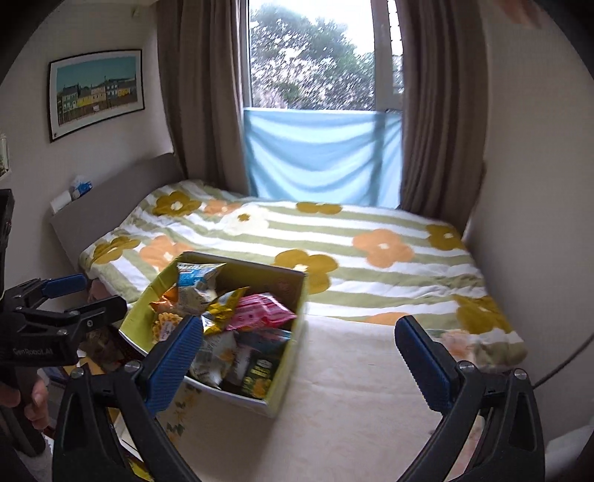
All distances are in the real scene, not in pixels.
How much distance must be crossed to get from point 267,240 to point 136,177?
0.99m

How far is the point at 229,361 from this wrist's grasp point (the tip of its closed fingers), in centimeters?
27.4

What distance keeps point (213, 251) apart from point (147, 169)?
2.837ft

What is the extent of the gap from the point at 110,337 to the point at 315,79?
2.07 meters

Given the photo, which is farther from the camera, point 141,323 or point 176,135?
point 176,135

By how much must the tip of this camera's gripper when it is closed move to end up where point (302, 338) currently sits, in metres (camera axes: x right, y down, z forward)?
(0.009, 0.139, 0.320)

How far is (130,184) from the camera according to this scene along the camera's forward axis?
1.10 meters

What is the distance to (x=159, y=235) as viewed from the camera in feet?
3.28

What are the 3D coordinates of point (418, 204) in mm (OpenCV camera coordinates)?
(769, -312, 1281)

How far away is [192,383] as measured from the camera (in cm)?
25.4

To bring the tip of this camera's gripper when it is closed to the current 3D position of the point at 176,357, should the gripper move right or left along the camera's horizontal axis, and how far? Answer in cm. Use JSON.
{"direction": "left", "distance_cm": 5.4}

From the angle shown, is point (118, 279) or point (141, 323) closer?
point (141, 323)

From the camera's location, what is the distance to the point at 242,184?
1.60 metres

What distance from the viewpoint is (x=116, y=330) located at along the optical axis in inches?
41.18

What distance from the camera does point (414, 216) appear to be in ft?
3.92

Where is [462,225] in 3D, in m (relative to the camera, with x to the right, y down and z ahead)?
(1.052, -0.180, 1.178)

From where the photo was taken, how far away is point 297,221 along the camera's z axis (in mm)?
1176

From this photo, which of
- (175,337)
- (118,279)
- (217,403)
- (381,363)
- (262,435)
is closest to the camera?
(175,337)

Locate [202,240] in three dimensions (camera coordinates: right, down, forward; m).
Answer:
(-0.475, -0.066, 1.076)

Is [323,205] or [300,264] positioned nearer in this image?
[300,264]

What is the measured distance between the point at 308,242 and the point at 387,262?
36.5 centimetres

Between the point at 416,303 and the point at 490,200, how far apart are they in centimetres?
82.2

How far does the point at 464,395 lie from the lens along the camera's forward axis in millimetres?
50

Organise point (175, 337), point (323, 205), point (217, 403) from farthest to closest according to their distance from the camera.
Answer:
point (323, 205) → point (217, 403) → point (175, 337)

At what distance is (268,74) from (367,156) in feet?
2.94

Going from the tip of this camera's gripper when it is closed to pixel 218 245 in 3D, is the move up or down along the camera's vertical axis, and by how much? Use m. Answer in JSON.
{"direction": "up", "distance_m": 0.076}

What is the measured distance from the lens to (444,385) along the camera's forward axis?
0.06 metres
